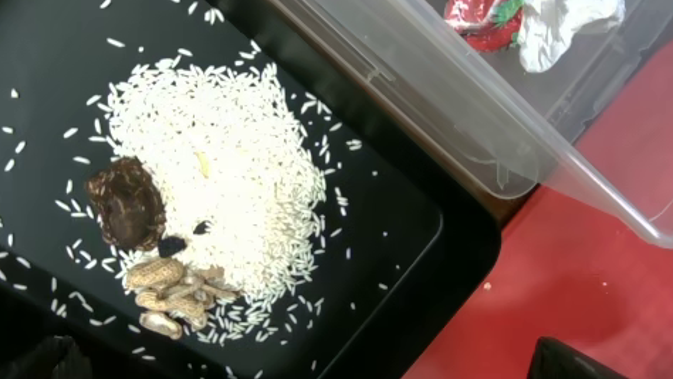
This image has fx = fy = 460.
Between the surface at [114, 88] and the surface at [378, 277], how much farther out is the latter (mm)? Roughly is fine. It's 66 mm farther away.
how far away is the surface at [520, 376] from the camera in this shot
In mm, please. Roughly is fine. Around 322 mm.
What is the depth value of the surface at [656, 70] (mm)? Roughly is fine. Somewhere near 281 mm.
Checking: how far is the surface at [78, 196] from my camera right now (mm)? Roughly is fine. Looks like 208 mm.
Looking at this photo, what's the depth of the surface at [124, 287] (mm)? Roughly is fine. Roughly 224 mm from the viewpoint.
Where along the depth axis is the surface at [290, 43], counting from the camera (mm)? Roughly is fine. I'd estimate 216 mm.
